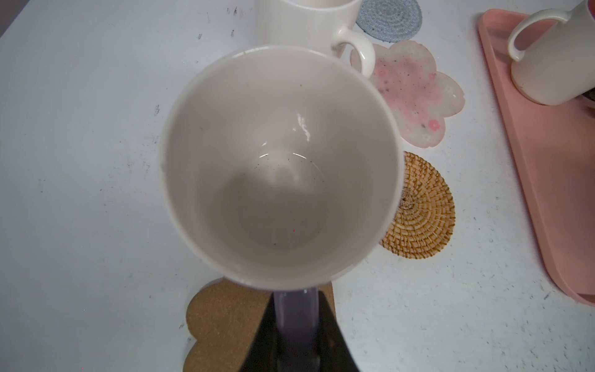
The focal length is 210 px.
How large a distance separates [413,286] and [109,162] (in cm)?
30.8

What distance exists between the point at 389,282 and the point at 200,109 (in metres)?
0.203

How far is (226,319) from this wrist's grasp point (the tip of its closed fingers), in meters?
0.105

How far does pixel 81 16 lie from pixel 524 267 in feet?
1.834

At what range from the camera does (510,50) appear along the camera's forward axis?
277 mm

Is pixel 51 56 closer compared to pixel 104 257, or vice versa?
pixel 104 257

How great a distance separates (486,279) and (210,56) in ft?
1.221

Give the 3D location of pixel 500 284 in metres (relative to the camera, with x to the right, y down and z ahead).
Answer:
(0.201, 0.095, 0.205)

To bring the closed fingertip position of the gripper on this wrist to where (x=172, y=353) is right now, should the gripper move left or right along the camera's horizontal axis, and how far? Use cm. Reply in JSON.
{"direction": "left", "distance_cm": 9.5}

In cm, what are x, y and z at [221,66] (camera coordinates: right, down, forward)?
(-2.9, -4.1, 8.0)

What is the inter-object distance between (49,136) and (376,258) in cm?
33.4

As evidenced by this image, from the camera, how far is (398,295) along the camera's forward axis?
0.192m

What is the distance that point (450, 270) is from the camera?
0.670 feet

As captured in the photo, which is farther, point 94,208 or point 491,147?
point 491,147

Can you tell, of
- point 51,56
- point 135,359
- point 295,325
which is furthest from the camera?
point 51,56

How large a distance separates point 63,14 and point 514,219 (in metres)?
0.562

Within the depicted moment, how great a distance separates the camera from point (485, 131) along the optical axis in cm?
26.2

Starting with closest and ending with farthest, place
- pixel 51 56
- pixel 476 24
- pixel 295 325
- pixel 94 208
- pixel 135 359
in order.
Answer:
pixel 295 325
pixel 135 359
pixel 94 208
pixel 51 56
pixel 476 24

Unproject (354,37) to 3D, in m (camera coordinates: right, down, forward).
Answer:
(0.040, -0.093, 0.144)

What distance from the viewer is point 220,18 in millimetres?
271

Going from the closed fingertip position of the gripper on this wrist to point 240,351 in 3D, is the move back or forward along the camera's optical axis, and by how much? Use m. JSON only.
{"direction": "forward", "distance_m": 0.067}

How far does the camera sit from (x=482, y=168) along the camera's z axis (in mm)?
245

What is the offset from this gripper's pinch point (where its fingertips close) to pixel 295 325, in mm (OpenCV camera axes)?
(0, -6, -25)

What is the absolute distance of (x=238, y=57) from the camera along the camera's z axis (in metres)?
0.081

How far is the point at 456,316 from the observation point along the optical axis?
19.2 cm

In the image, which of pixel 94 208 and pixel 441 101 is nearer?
pixel 94 208

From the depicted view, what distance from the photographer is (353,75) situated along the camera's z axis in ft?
0.272
